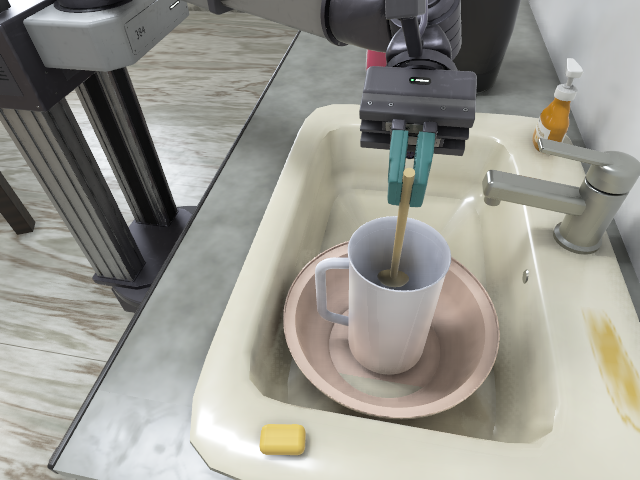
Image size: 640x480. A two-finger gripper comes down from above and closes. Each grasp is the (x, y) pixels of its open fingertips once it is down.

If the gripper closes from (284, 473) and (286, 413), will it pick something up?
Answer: Yes

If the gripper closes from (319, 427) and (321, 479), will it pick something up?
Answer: No

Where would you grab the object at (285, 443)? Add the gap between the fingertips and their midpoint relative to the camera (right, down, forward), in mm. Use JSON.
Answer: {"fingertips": [[281, 468], [284, 418]], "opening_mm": 48, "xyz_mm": [-37, 202, 434]}

